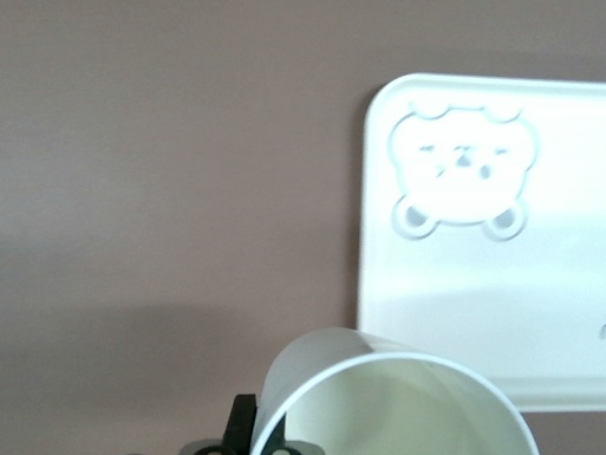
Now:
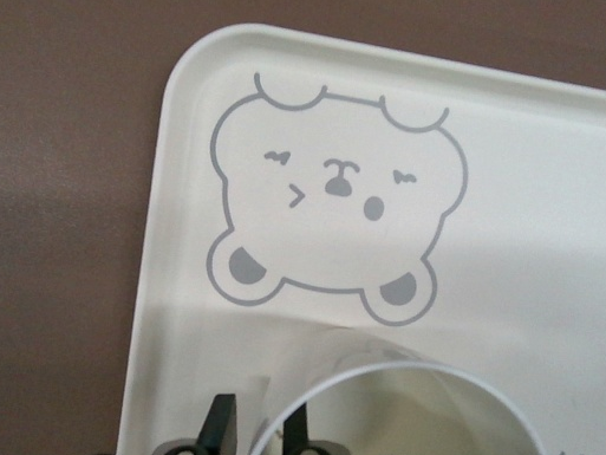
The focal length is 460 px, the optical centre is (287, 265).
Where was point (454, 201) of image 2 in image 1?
[531, 161]
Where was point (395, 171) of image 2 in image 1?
[495, 148]
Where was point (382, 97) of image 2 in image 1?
[482, 106]
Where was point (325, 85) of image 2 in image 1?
[450, 103]
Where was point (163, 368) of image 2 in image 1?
[374, 283]
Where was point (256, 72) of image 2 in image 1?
[411, 100]
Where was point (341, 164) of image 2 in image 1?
[464, 148]
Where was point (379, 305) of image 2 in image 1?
[494, 229]
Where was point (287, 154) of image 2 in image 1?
[432, 146]
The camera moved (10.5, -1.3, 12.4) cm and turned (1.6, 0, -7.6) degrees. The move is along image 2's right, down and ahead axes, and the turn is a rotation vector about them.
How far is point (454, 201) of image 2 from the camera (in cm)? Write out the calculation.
Match in image 1: (531, 161)
Lens distortion: small
With the camera's turn undone = (531, 161) rotated by (-1.6, 0, 7.6) degrees = (541, 207)
Parallax in x = 541 − 454 = 87 px
Pixels from centre = 541 − 287 = 254 px
Depth = (focal length × move right − pixels from centre × move ahead) / parallax = (460 × 10.5 − 254 × 12.4) / 87 = (4830 − 3149.6) / 87 = 1680.4 / 87 = 19.3 cm
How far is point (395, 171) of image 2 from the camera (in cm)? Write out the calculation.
Match in image 1: (495, 148)
Lens distortion: small
With the camera's turn undone = (495, 148) rotated by (-1.6, 0, 7.6) degrees = (507, 190)
Parallax in x = 507 − 395 = 112 px
Pixels from centre = 507 − 287 = 220 px
Depth = (focal length × move right − pixels from centre × move ahead) / parallax = (460 × 10.5 − 220 × 12.4) / 112 = (4830 − 2728) / 112 = 2102 / 112 = 18.8 cm
